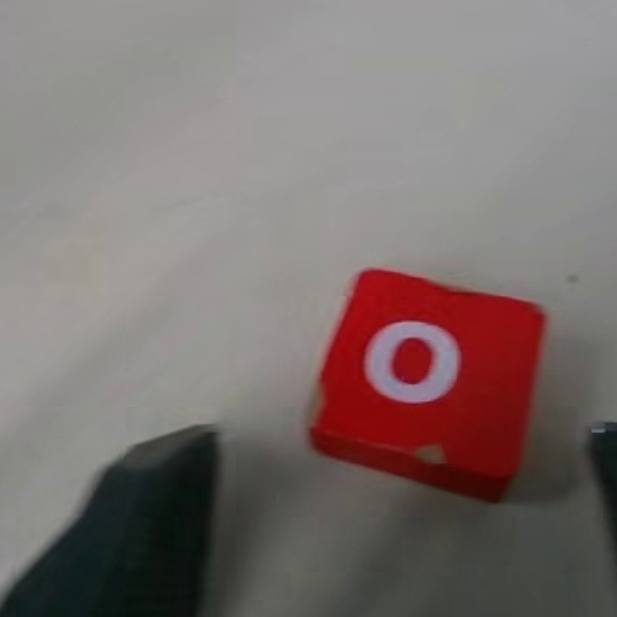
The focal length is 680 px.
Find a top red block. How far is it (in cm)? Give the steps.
Pixel: (428, 374)
Edge pixels: (326, 360), (529, 405)
Size in the image = √((529 − 326)² + (405 − 360)²) = 208 px
Physical size ≈ 3.1 cm
Depth = focal length × physical size / size in the image = 680 × 3.1 / 208 = 10.1 cm
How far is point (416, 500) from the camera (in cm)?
10.8
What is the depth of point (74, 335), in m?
0.124
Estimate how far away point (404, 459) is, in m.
0.100
